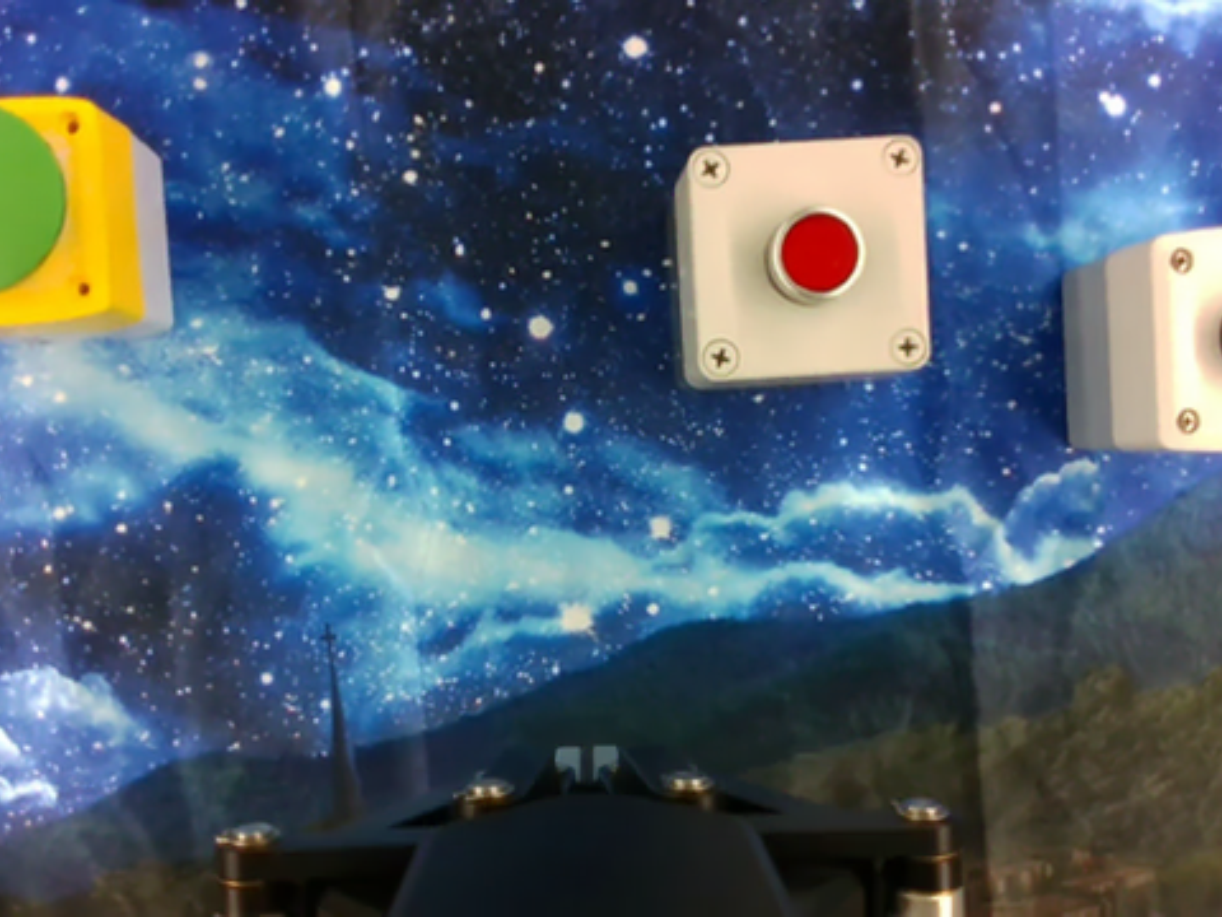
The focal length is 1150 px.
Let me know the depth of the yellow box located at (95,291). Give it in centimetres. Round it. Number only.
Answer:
38
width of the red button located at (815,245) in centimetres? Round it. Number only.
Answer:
3
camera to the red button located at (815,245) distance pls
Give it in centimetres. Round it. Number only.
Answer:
35
